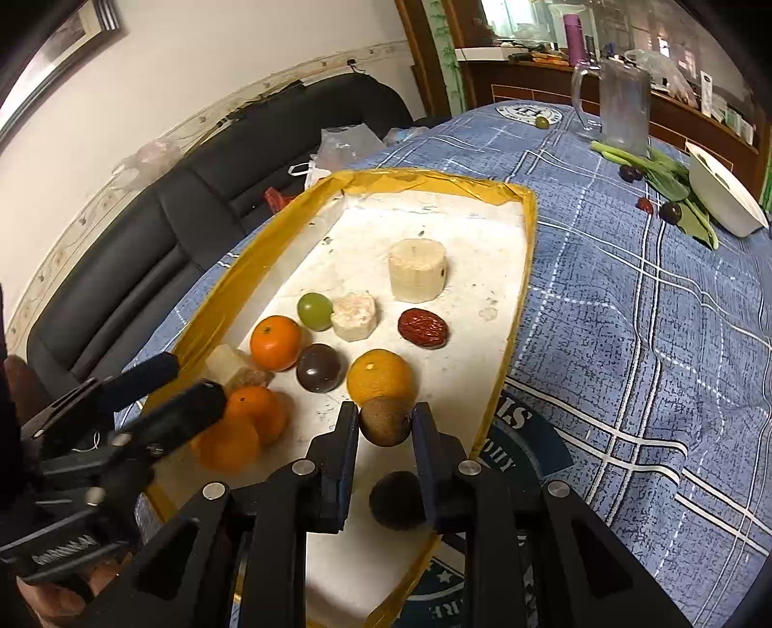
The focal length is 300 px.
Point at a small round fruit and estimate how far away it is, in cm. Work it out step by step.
Pixel: (385, 421)
Endpoints: (382, 447), (387, 397)
Apparent size = sqrt((387 - 382)^2 + (447 - 397)^2) = 50 px
Physical size ≈ 2.0 cm
Depth = focal length * physical size / apparent size = 300 * 2.0 / 50 = 12.0 cm
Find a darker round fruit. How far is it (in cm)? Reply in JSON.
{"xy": [396, 500], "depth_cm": 11.0}
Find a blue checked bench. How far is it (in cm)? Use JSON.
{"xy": [627, 338], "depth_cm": 13.1}
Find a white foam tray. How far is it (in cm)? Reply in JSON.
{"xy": [502, 227], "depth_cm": 21.1}
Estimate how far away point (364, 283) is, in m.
0.217
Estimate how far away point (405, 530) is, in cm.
11.5
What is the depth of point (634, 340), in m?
0.128
